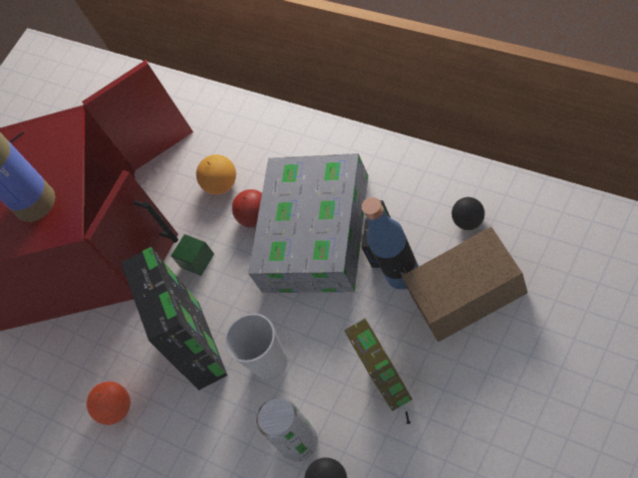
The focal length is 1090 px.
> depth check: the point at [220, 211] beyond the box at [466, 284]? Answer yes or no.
yes
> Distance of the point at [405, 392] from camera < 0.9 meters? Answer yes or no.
no
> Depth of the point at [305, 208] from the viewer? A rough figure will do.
Estimated at 1.9 meters.
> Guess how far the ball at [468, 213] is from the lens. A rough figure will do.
It's roughly 1.8 meters from the lens.
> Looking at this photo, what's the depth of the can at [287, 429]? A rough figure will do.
Looks like 1.6 meters.
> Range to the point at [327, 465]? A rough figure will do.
1.7 meters from the camera.
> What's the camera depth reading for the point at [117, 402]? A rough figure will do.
1.8 meters.
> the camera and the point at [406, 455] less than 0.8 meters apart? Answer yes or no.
no
